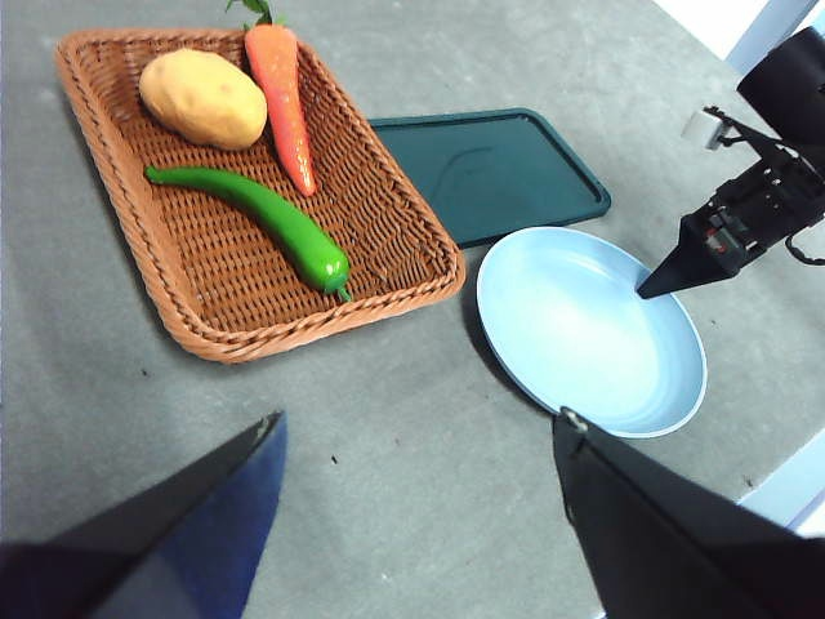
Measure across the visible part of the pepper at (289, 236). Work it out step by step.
True span ≈ 14.2 cm
Edges: (182, 166), (348, 275)
Span in the image = √((348 - 182)² + (275 - 166)²) = 199 px
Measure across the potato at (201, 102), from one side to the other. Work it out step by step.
True span ≈ 6.2 cm
Edges: (183, 134), (226, 60)
Span in the image = √((226 - 183)² + (134 - 60)²) = 86 px
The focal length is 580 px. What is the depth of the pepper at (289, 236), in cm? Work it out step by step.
Depth = focal length × true span / span in the image = 580 × 14.2 / 199 = 41.4 cm
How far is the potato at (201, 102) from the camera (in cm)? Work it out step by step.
Depth = focal length × true span / span in the image = 580 × 6.2 / 86 = 41.8 cm
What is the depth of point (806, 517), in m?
0.448
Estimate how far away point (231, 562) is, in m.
0.100
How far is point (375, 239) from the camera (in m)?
0.433
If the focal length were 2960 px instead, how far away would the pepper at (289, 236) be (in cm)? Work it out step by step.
Depth = focal length × true span / span in the image = 2960 × 14.2 / 199 = 211.2 cm
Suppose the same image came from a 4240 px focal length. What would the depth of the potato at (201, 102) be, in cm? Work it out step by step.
Depth = focal length × true span / span in the image = 4240 × 6.2 / 86 = 305.7 cm
